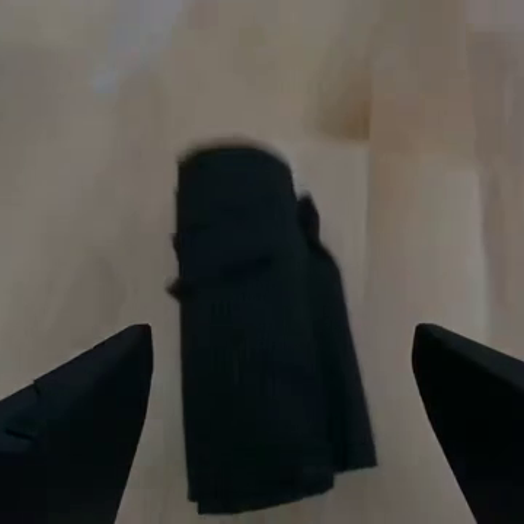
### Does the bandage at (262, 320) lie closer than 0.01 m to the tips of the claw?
no

